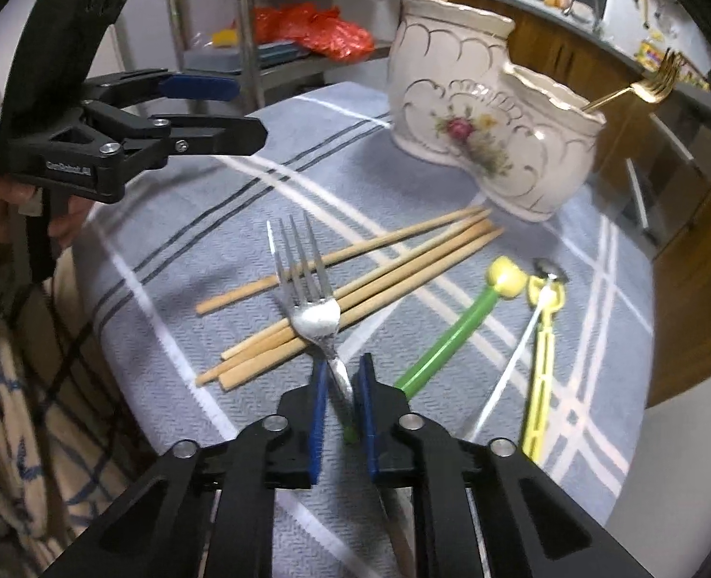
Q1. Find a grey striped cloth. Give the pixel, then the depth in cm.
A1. column 228, row 201, 18.4 centimetres

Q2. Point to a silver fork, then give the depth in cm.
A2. column 310, row 308, 13.8 centimetres

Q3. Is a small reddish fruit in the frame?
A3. No

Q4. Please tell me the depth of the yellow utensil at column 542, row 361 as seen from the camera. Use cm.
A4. 13.0

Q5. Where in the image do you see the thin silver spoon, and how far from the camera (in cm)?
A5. column 513, row 356, 13.8 centimetres

